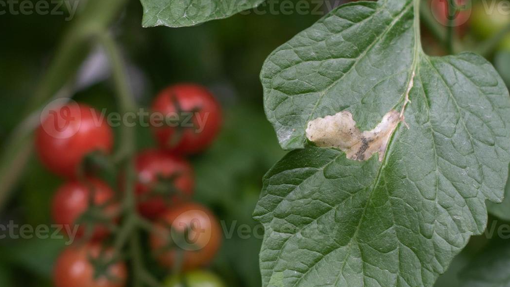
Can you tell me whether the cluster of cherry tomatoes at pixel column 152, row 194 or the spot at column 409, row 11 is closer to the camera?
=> The spot at column 409, row 11.
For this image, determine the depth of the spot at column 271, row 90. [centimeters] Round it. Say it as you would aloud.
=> Twenty-five centimetres.
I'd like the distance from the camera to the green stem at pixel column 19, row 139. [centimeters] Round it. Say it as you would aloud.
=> Thirty-nine centimetres.
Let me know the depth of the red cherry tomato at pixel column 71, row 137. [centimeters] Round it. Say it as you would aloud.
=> Thirty-five centimetres.
